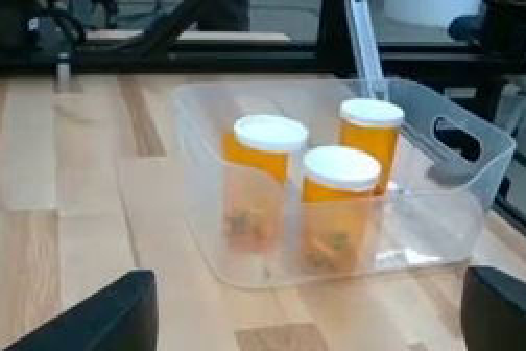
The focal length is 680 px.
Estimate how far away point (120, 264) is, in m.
0.41
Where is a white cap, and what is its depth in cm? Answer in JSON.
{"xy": [341, 166], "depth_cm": 39.8}
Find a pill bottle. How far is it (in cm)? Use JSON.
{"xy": [368, 115], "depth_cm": 43.0}
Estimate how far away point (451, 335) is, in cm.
37.9
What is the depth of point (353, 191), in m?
0.39
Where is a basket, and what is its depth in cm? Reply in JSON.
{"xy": [424, 226], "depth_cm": 41.8}
